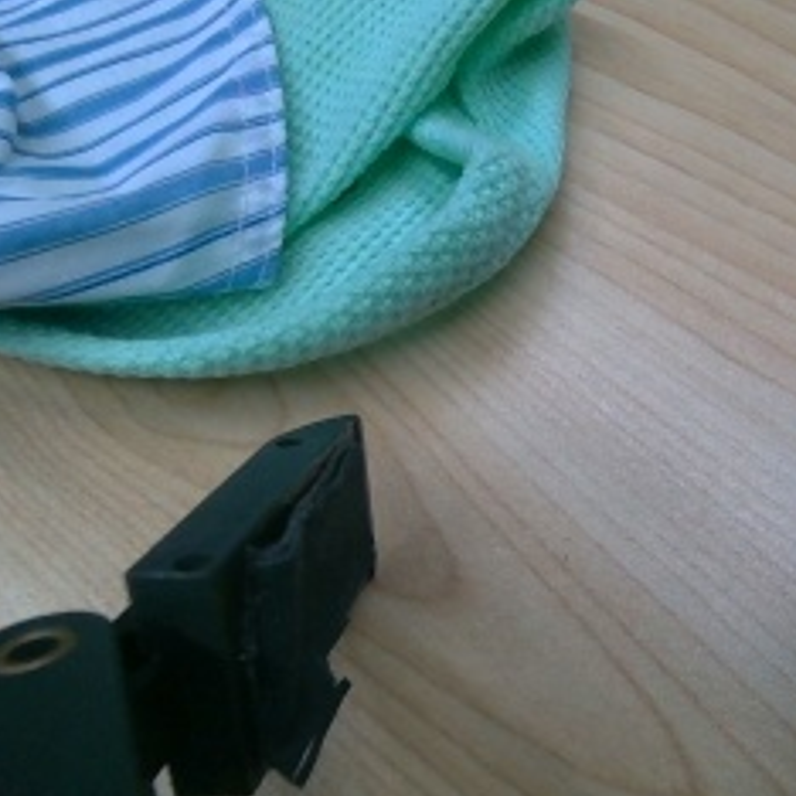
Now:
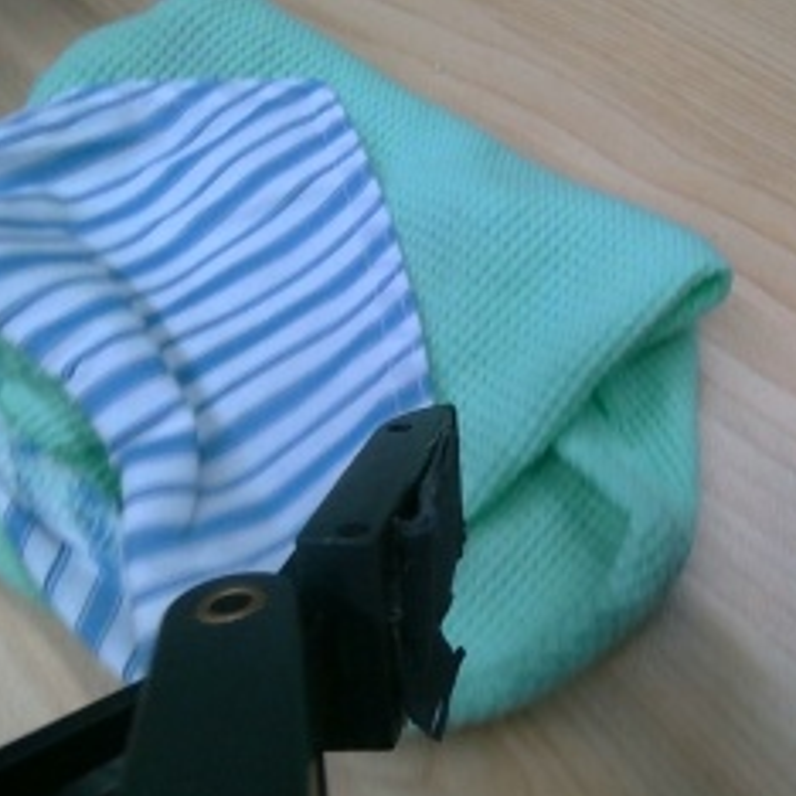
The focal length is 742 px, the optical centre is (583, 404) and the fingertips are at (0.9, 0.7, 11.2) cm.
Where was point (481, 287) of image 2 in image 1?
out of view
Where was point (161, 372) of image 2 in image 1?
out of view
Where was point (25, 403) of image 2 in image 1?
out of view
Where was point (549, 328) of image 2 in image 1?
[395, 22]
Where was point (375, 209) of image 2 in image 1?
out of view
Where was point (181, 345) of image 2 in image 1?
[3, 33]
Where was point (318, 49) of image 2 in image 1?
out of view
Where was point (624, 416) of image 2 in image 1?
[486, 116]
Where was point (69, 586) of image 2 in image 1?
out of view
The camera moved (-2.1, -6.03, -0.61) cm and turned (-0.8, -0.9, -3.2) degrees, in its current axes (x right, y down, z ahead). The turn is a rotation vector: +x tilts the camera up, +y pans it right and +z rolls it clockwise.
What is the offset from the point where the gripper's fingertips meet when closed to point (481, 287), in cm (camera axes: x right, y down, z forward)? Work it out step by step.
In image 1: out of view, so can't triangulate
Depth by eye: about 14.6 cm
Right of the camera = (x - centre x) * depth / focal length = (481 - 583) * 14.6 / 742 = -2.0 cm
Down from the camera = (y - centre y) * depth / focal length = (287 - 404) * 14.6 / 742 = -2.3 cm
Offset = (right, down, depth) - fingertips = (-2.0, -2.3, 14.6) - (0.9, 0.7, 11.2) = (-2.9, -3.0, 3.4) cm
Would closing now pinch that exact spot? no
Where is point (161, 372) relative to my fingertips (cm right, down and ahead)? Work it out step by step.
In image 1: out of view, so can't triangulate
Depth by eye: about 12.7 cm
Right of the camera = (x - centre x) * depth / focal length = (161 - 583) * 12.7 / 742 = -7.2 cm
Down from the camera = (y - centre y) * depth / focal length = (372 - 404) * 12.7 / 742 = -0.5 cm
Offset = (right, down, depth) - fingertips = (-7.2, -0.5, 12.7) - (0.9, 0.7, 11.2) = (-8.1, -1.2, 1.5) cm
Would closing now pinch that exact spot? no
